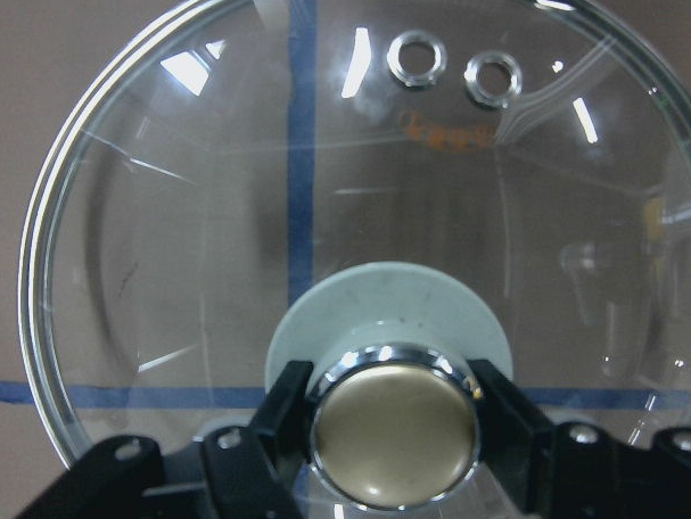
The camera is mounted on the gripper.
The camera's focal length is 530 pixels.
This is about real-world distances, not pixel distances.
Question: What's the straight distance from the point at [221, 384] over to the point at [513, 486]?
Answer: 6.1 inches

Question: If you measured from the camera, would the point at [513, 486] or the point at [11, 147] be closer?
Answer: the point at [513, 486]

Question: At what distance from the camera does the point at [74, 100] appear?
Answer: 7.5 inches

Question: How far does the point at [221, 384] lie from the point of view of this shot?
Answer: 8.6 inches

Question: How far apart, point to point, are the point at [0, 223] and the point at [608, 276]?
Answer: 9.0 inches

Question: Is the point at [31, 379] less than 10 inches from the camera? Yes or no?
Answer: yes

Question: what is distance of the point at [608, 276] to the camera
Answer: 7.7 inches

